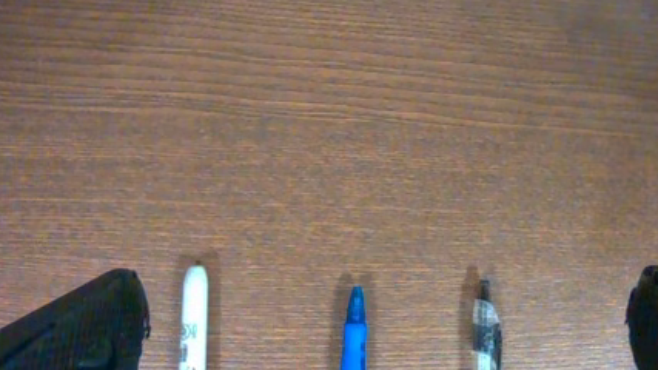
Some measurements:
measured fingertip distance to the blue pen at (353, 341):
6in
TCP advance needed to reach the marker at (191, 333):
4in
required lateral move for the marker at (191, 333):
left
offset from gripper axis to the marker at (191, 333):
left: 4in, down: 5in
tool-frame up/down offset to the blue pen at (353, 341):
down: 5in
